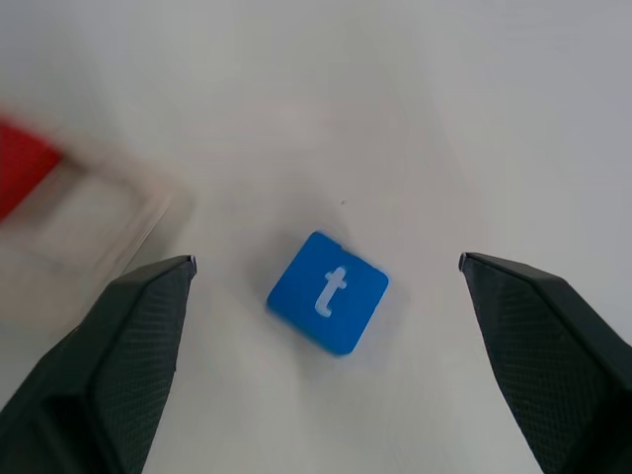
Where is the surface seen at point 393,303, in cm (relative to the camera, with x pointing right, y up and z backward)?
(3.1, -2.5, -14.3)

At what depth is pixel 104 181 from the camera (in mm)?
140

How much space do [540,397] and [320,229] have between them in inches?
3.74

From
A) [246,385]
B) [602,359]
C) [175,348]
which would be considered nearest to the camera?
[602,359]

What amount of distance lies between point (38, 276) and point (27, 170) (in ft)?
0.123

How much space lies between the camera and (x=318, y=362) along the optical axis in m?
0.131

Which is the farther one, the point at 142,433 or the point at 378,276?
the point at 378,276

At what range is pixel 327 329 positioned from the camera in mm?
123

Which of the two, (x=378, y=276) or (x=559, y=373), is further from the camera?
(x=378, y=276)

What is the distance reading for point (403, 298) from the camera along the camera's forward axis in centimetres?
14.4

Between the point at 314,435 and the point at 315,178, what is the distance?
0.094 meters

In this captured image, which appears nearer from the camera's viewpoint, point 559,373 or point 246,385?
point 559,373

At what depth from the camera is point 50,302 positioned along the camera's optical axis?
12.1cm

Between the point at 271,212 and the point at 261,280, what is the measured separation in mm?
27

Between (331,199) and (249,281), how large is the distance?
0.047 metres

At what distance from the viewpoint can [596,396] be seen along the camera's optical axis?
5.8cm

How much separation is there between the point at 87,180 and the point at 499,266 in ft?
0.446

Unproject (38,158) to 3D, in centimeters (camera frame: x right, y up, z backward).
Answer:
(-9.4, 2.7, -13.3)

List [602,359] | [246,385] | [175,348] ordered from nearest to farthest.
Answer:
[602,359], [175,348], [246,385]

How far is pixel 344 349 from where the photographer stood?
0.121 m

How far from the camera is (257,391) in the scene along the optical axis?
4.86 inches

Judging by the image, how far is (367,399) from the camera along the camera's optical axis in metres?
0.129

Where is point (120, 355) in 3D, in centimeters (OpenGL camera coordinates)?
(-3.0, -1.9, -6.2)
